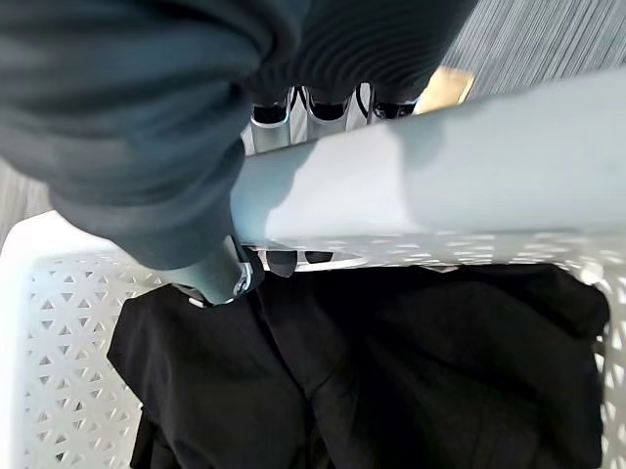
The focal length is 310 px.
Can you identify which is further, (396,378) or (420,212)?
(396,378)

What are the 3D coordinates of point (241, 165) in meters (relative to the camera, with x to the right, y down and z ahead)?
(-0.013, -0.020, 0.073)

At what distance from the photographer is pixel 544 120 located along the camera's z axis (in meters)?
0.06

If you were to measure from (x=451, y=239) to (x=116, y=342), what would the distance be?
0.672 feet

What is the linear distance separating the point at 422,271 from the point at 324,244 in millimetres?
100

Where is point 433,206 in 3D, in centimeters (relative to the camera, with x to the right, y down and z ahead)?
(3.2, -1.0, 7.2)

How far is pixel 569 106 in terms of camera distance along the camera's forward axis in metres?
0.06

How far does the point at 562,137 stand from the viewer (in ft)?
0.20

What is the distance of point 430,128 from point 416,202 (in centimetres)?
1.7

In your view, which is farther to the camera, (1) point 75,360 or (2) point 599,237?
(1) point 75,360

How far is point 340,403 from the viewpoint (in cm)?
15.6

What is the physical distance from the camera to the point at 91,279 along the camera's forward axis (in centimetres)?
19.3

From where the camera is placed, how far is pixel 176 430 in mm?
162

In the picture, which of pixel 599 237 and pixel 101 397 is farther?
pixel 101 397

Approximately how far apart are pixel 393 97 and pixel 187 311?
0.16 metres

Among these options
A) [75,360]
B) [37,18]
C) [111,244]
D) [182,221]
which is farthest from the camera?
[75,360]

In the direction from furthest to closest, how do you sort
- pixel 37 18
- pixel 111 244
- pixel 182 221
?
pixel 111 244, pixel 182 221, pixel 37 18

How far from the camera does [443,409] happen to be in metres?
0.15

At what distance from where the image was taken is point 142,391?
0.19m

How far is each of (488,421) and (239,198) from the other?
0.16 m

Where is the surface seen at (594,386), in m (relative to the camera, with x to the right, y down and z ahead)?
(0.132, 0.061, 0.135)

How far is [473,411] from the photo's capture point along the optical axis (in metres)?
0.15

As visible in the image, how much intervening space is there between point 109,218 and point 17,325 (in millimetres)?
163
